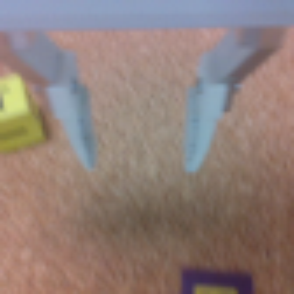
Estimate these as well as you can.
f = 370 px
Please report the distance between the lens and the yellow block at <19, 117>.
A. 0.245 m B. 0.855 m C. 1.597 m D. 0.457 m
A. 0.245 m
